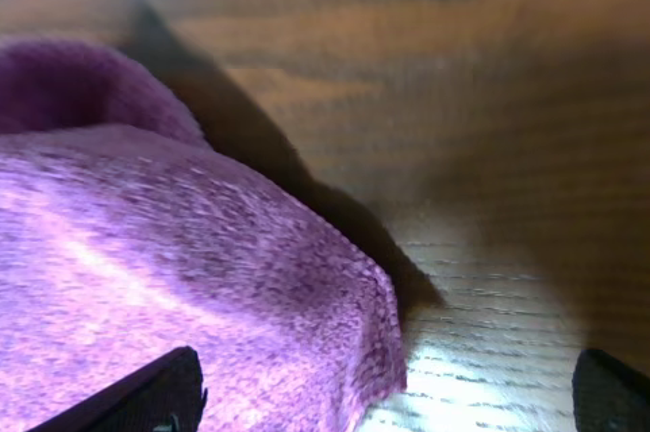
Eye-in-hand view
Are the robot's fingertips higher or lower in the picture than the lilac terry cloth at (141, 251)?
Lower.
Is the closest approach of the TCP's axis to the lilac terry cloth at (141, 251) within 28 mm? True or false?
False.
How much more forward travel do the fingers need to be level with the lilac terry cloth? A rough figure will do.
~17 mm.
